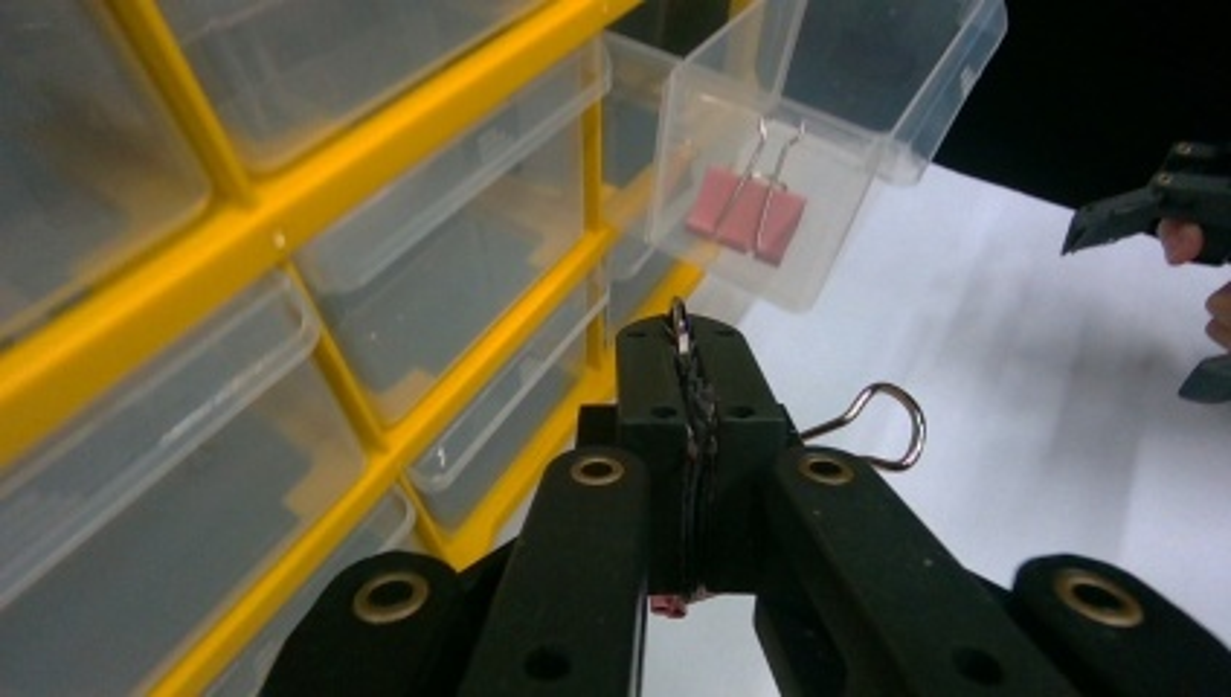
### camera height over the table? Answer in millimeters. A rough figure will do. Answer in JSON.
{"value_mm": 296}

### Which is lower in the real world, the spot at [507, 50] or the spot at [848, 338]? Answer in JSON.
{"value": "spot at [848, 338]"}

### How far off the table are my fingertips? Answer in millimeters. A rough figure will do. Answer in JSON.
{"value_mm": 202}

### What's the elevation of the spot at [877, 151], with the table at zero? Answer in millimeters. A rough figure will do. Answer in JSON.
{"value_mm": 193}

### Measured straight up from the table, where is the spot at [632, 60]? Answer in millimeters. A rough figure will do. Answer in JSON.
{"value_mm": 194}

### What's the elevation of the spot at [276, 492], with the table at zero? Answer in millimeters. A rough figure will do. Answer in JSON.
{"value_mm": 141}

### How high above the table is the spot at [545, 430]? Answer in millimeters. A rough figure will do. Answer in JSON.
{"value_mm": 24}

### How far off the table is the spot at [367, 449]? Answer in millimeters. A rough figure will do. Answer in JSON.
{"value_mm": 124}

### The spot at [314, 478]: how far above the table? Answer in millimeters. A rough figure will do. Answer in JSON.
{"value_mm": 134}

